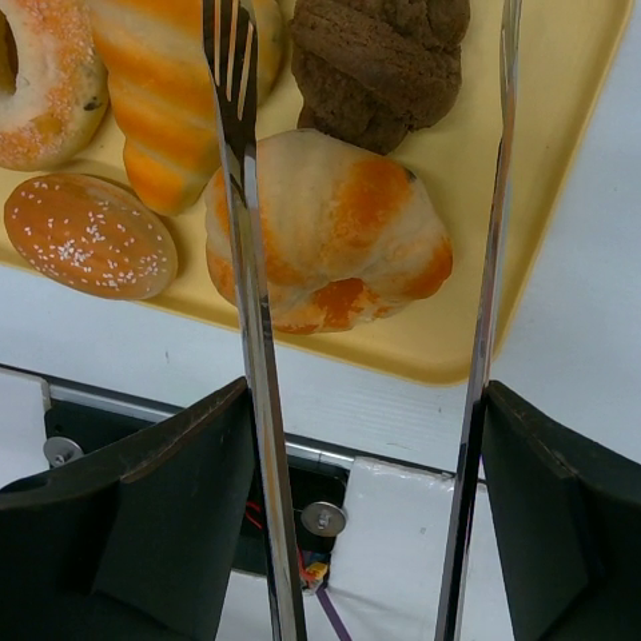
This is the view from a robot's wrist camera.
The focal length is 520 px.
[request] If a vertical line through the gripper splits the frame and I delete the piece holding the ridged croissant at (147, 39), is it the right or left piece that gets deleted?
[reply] Left.
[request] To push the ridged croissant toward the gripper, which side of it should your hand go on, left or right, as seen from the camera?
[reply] Left.
